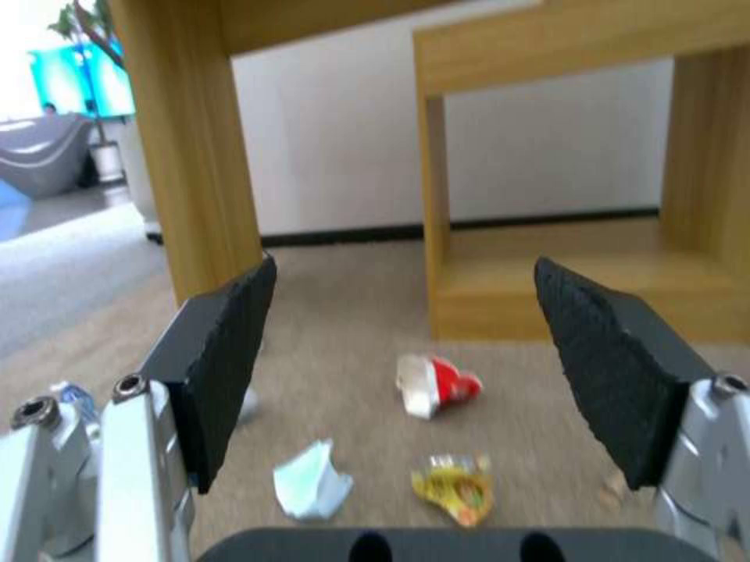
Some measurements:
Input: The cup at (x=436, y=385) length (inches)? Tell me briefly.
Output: Estimated 5.5 in.
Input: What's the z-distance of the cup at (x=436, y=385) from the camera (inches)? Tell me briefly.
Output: Roughly 23.9 in.
